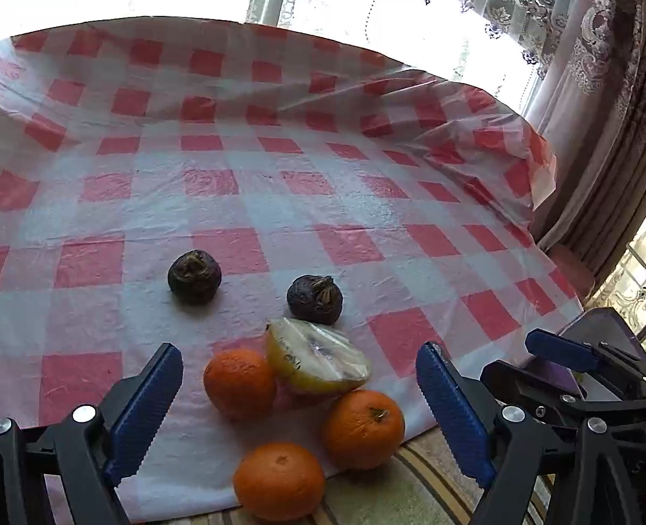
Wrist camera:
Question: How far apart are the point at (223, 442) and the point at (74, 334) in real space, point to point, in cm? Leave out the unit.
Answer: 11.5

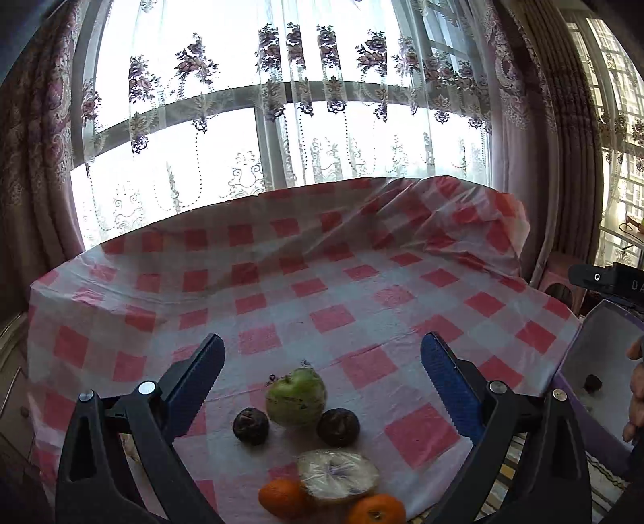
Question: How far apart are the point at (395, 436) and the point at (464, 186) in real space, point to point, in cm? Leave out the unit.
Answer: 47.7

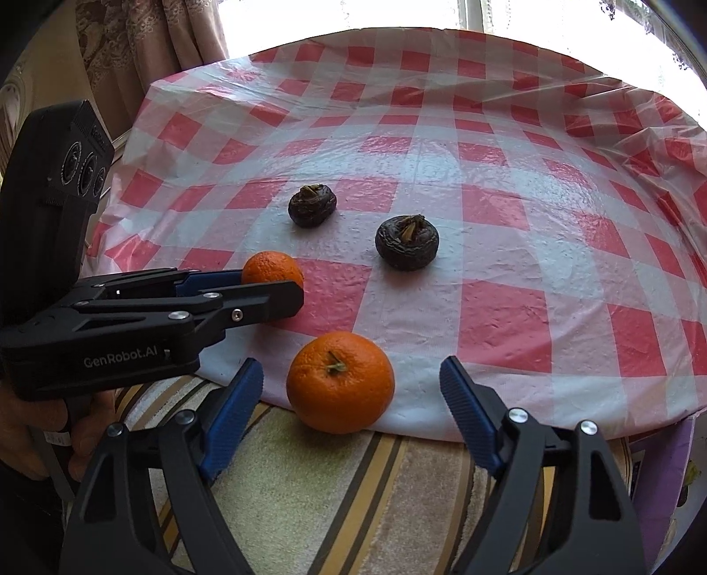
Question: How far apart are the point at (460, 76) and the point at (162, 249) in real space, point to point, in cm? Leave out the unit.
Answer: 55.9

